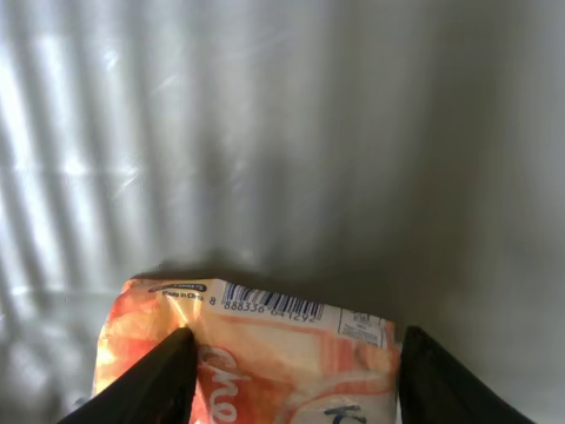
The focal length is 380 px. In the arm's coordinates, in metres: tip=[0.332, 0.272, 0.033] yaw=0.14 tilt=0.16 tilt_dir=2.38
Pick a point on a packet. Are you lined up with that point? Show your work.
Packet: at (297, 366)
Going straight down, the gripper lands at: (288, 348)
Gap right in the image: about 0.004 m
Gap up in the image: about 0.004 m
Image right, in the arm's axes = (cos(yaw), sin(yaw)) = (cos(0.14), sin(0.14)) = (0.990, 0.140)
Image up, in the arm's axes = (-sin(yaw), cos(yaw)) = (-0.140, 0.990)
Move = gap right * image right + gap up * image up = 0.004 * (0.990, 0.140) + 0.004 * (-0.140, 0.990) = (0.003, 0.005) m
Target = tip + move = (0.332, 0.272) + (0.003, 0.005) = (0.335, 0.277) m
Distance to move = sqrt(0.003^2 + 0.005^2) = 0.006 m
Lined up (within 0.02 m)? 0.006 < 0.02, so yes
